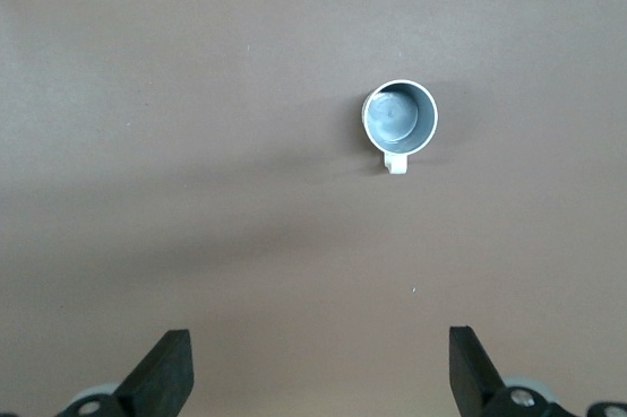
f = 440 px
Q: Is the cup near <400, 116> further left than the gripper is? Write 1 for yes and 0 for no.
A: 0
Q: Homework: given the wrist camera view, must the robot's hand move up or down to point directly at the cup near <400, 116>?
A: up
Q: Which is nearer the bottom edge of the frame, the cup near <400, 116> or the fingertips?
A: the fingertips
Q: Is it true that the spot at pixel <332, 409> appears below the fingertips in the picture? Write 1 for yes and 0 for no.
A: 1
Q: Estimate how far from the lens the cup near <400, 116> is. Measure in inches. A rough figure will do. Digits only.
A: 23
